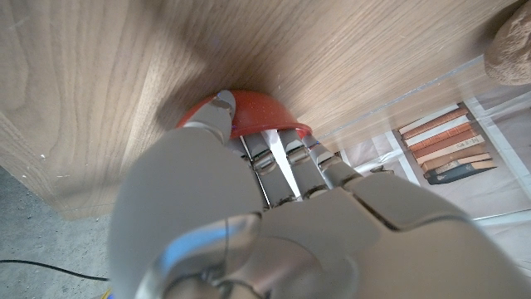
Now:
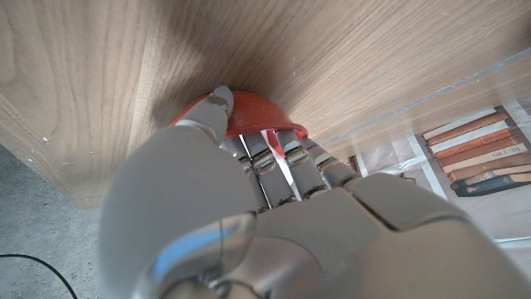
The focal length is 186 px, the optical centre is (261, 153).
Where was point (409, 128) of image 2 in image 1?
[386, 124]
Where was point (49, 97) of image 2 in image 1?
[53, 119]
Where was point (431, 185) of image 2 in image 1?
[407, 175]
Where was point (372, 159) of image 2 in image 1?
[354, 153]
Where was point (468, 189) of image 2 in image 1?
[438, 178]
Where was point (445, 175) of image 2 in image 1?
[419, 166]
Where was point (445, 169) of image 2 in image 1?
[418, 160]
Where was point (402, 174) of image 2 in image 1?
[382, 167]
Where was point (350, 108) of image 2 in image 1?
[332, 111]
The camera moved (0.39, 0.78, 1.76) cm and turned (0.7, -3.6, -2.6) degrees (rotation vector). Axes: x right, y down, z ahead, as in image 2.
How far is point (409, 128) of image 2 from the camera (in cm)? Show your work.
In image 1: (386, 124)
Lens distortion: small
Corrected for the turn = (386, 124) rotated by (-0.7, 3.6, 2.6) degrees = (405, 131)
Parallax in x = 405 - 409 = -4 px, too small to triangulate
Depth ≈ 41.7 cm
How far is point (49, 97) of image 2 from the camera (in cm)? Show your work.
In image 1: (53, 119)
Lens distortion: small
Corrected for the turn = (53, 119) rotated by (-0.7, 3.6, 2.6) degrees = (80, 115)
Parallax in x = 80 - 49 = 31 px
Pixels from centre = 80 - 261 = -181 px
Depth = (focal length × move right - pixels from centre × move ahead) / parallax = (186 × 0.39 - (-181) × 1.76) / 31 = (72.54 - (-318.56)) / 31 = 391.1 / 31 = 12.6 cm
